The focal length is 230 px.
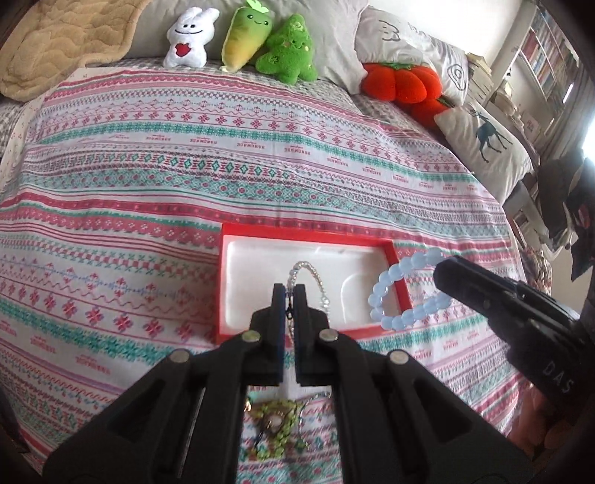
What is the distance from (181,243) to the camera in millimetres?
206

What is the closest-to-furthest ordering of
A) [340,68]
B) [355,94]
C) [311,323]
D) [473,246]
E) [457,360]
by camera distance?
[311,323] → [457,360] → [473,246] → [340,68] → [355,94]

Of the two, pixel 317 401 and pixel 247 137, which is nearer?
pixel 317 401

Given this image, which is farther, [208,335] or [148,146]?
[148,146]

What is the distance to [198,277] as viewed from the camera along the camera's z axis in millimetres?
196

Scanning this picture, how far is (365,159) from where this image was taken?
1.226 ft

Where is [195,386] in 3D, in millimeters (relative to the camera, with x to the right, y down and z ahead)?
(-30, 49, 58)

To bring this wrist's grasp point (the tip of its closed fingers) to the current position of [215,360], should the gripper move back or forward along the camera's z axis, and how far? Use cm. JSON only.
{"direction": "back", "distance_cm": 6.8}

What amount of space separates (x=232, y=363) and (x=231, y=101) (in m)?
0.375

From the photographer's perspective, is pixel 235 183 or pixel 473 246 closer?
pixel 235 183

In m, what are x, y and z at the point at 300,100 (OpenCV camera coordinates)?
(0.023, -0.245, 0.368)

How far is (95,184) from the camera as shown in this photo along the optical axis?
0.198 m

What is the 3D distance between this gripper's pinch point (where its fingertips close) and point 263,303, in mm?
51

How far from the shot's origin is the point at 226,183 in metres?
0.252

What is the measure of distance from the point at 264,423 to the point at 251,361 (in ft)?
0.455

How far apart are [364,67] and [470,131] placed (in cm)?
43.8

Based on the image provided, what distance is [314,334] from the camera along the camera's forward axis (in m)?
0.078

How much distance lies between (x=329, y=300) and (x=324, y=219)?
0.108 m

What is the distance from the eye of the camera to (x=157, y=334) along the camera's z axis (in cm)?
15.1

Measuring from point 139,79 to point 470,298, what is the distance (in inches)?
20.13

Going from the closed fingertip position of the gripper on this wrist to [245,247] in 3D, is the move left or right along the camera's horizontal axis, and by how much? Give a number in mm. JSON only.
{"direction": "left", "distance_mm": 35}

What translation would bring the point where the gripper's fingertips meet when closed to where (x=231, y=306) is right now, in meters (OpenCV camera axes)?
(-0.042, 0.019, 0.030)

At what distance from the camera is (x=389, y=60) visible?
0.595 metres

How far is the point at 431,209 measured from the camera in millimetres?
382

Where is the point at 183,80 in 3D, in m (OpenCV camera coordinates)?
(-0.181, -0.269, 0.302)

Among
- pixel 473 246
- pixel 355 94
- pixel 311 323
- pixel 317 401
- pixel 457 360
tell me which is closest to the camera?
pixel 311 323

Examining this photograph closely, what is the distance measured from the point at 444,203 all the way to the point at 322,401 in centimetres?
43.1
